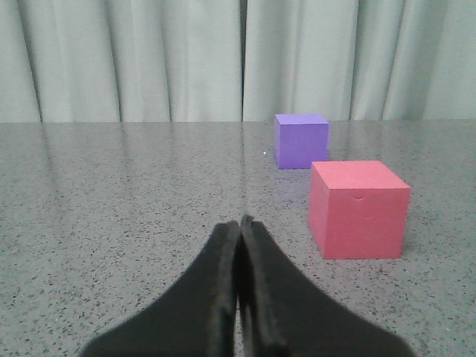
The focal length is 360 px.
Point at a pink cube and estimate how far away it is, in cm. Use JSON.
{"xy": [359, 200], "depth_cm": 26.7}
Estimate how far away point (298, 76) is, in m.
0.702
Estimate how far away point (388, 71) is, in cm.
69.0
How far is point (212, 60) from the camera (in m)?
0.684
